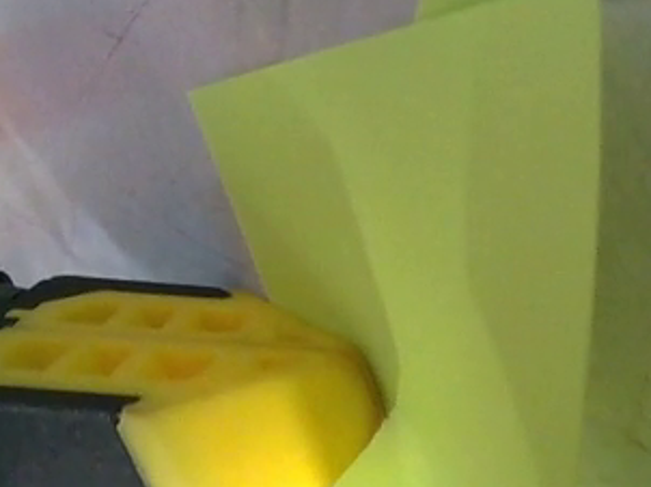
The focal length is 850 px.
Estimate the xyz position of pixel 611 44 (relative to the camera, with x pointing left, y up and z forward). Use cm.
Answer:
(-2.7, 1.9, 8.0)

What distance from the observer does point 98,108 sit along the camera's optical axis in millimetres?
190

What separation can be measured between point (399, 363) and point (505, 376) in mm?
23

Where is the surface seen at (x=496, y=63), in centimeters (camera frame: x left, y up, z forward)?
(-1.8, 1.9, 9.1)

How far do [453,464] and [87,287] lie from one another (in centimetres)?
8.2

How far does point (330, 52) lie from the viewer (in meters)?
0.114

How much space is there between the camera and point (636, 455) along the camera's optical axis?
3.84 inches

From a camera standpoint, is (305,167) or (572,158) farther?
(305,167)

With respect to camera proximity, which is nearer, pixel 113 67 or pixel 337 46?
pixel 337 46

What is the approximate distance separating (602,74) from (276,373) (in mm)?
67

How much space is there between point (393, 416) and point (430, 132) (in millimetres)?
52

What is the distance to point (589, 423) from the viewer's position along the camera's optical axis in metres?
0.102

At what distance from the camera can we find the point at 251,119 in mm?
137

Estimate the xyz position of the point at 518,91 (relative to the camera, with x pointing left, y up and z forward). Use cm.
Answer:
(-2.1, 1.6, 9.0)

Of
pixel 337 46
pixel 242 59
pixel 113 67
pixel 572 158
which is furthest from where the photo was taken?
pixel 113 67

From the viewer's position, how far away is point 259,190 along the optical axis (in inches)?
5.61

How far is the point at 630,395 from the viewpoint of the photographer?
9.5 centimetres

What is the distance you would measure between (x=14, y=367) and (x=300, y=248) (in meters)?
0.049

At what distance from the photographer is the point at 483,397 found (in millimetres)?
111

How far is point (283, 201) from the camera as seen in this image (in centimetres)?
13.7

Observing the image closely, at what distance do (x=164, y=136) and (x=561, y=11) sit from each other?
100mm

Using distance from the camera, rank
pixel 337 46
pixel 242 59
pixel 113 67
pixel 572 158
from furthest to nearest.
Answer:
1. pixel 113 67
2. pixel 242 59
3. pixel 337 46
4. pixel 572 158

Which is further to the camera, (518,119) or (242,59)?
(242,59)
